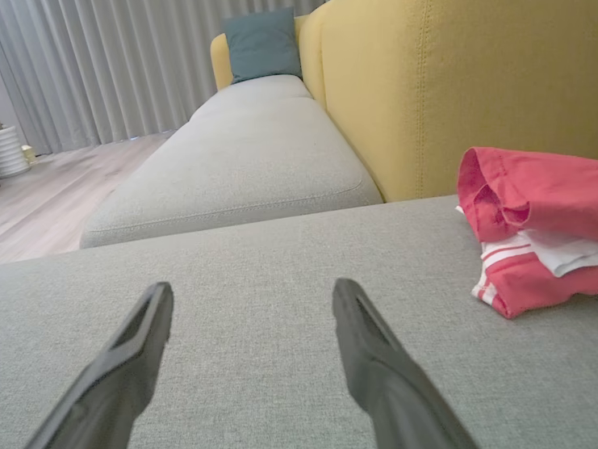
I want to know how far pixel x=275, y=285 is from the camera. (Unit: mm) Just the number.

334

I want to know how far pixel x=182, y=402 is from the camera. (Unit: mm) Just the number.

233

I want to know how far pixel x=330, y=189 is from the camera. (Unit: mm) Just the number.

690

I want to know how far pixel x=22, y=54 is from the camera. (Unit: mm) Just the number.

3412

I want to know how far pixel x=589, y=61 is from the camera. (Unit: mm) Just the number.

555

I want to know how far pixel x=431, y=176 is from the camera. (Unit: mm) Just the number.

624

